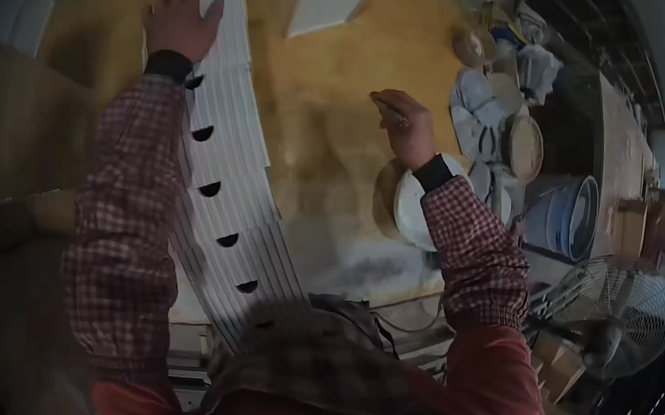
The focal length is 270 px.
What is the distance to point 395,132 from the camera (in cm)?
32.5

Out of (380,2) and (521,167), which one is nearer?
(380,2)

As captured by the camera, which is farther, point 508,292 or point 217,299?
point 217,299

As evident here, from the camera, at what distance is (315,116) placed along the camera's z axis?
1.570 ft

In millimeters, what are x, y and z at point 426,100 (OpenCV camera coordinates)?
(201, -229, 527)

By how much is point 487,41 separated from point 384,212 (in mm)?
533

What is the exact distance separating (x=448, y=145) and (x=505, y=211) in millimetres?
296

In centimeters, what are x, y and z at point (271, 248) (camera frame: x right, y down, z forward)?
(-7.4, 4.9, 31.8)

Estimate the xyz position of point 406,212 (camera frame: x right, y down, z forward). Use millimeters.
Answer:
(143, 10, 515)

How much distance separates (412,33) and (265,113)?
14.57 inches

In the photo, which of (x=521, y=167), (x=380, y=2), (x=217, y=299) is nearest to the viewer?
(x=217, y=299)

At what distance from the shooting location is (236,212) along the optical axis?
300 millimetres

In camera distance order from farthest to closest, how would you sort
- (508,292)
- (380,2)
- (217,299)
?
(380,2) → (217,299) → (508,292)

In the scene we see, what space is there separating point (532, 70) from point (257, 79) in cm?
64.5

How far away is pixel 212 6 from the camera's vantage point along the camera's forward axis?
23.4 centimetres

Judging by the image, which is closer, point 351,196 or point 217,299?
point 217,299

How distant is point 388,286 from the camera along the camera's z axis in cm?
59.3

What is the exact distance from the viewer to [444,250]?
13.35 inches

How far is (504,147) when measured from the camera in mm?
589

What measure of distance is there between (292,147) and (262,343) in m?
0.34

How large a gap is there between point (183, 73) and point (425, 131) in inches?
11.71

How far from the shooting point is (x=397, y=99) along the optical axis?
1.046ft

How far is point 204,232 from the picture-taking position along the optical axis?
294 mm
